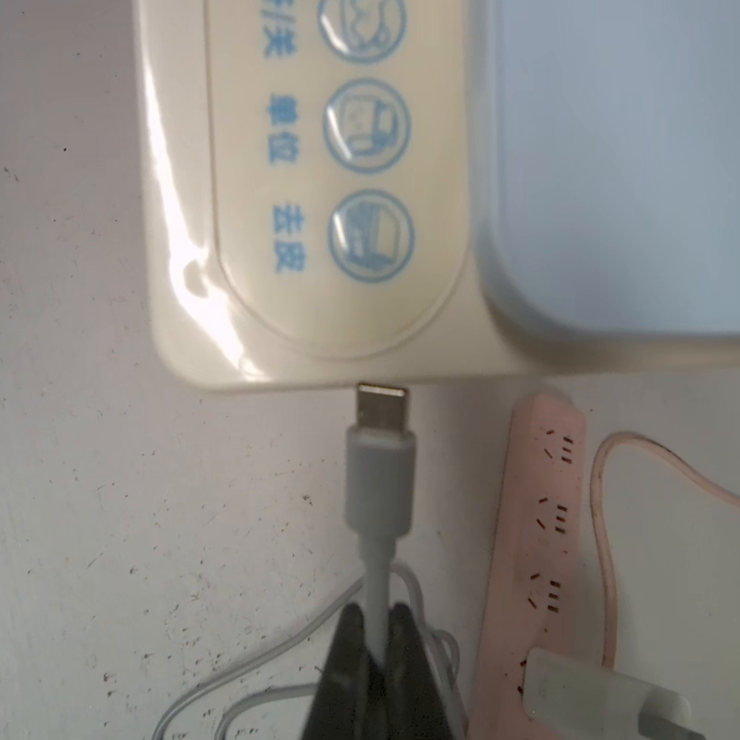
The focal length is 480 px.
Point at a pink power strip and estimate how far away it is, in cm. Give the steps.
Pixel: (532, 579)
Opposite edges: (489, 587), (576, 596)
Apparent size = √((576 - 489)² + (596 - 587)²) = 87 px
Real size ≈ 5.1 cm
Distance from the camera = focal length · real size / apparent size = 480 · 5.1 / 87 = 28.1 cm
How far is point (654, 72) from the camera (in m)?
0.074
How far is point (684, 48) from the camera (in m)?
0.074
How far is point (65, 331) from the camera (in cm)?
25.5
